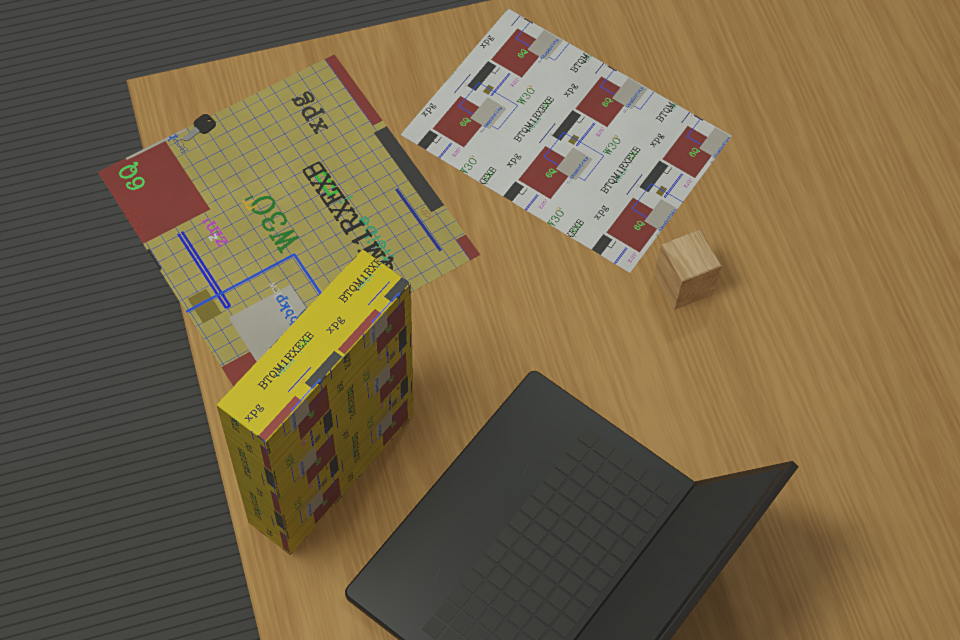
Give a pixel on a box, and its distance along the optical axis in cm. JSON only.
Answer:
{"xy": [322, 401], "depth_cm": 145.3}

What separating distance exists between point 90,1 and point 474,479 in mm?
1376

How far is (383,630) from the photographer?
1611 mm

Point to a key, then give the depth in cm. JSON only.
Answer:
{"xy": [201, 126], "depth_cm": 185.8}

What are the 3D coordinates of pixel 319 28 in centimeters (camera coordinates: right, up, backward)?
(-25.4, 46.1, -269.6)

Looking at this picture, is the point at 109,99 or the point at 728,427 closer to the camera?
the point at 728,427

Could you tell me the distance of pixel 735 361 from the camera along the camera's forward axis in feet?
5.739

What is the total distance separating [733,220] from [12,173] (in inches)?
48.21

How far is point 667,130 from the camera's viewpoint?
187.6 centimetres

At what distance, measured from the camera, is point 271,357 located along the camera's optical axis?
1.428 metres

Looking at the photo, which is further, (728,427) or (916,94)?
(916,94)

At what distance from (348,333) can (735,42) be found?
0.713 meters

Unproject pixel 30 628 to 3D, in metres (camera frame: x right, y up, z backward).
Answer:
(-0.591, -0.406, -2.243)

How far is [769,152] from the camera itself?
6.123 feet

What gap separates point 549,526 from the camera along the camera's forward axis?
5.409 feet

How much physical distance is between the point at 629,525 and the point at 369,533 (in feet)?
0.827

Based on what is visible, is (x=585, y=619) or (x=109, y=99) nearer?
(x=585, y=619)

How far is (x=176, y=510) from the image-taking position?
232.3cm

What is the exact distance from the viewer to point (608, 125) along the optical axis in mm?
1877
